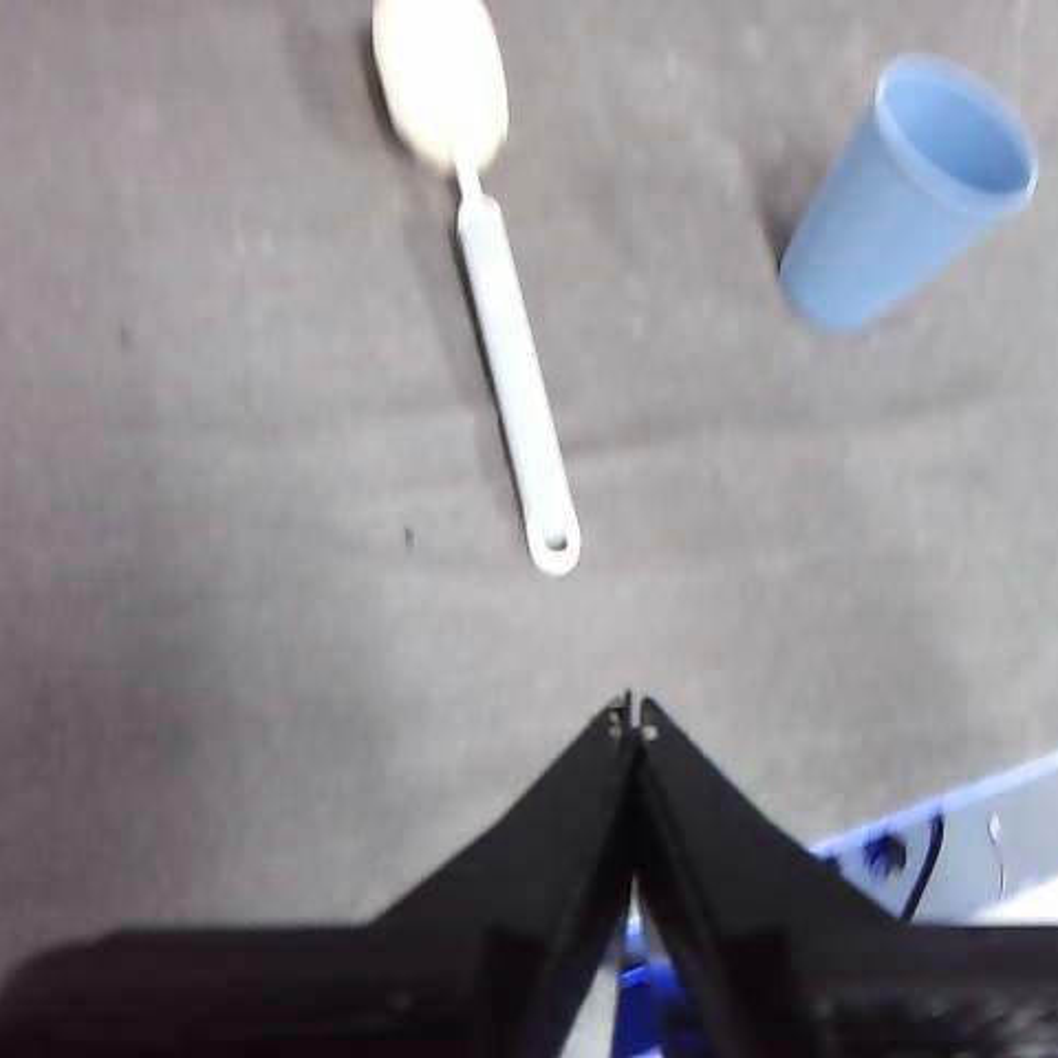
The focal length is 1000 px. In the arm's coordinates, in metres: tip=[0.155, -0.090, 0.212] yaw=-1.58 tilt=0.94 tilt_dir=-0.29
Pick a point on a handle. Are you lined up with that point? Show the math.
Handle: pixel (534, 450)
Where the gripper would land if lowered straight down: (384, 947)
Offset right in the picture ≈ 0.033 m
Offset up in the picture ≈ 0.178 m
Picture right, in the arm's axes = (cos(yaw), sin(yaw)) = (cos(-1.58), sin(-1.58)) = (-0.009, -1.000)
Picture up, in the arm's axes = (-sin(yaw), cos(yaw)) = (1.000, -0.009)
Move = offset right × picture right + offset up × picture up = 0.033 × (-0.009, -1.000) + 0.178 × (1.000, -0.009) = (0.178, -0.035) m
New position = tip + move = (0.155, -0.090) + (0.178, -0.035) = (0.333, -0.125) m
Distance to move = √(0.178² + (-0.035)²) = 0.181 m
Lined up (within 0.02 m)? 0.181 ≥ 0.02, so no
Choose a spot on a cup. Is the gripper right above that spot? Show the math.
Cup: pixel (920, 219)
Where the gripper would land if lowered straight down: (384, 947)
Offset right in the picture ≈ 0.171 m
Offset up in the picture ≈ 0.277 m
Picture right, in the arm's axes = (cos(yaw), sin(yaw)) = (cos(-1.58), sin(-1.58)) = (-0.009, -1.000)
Picture up, in the arm's axes = (-sin(yaw), cos(yaw)) = (1.000, -0.009)
Move = offset right × picture right + offset up × picture up = 0.171 × (-0.009, -1.000) + 0.277 × (1.000, -0.009) = (0.275, -0.173) m
New position = tip + move = (0.155, -0.090) + (0.275, -0.173) = (0.430, -0.263) m
Distance to move = √(0.275² + (-0.173)²) = 0.325 m
Lined up (within 0.02 m)? 0.325 ≥ 0.02, so no
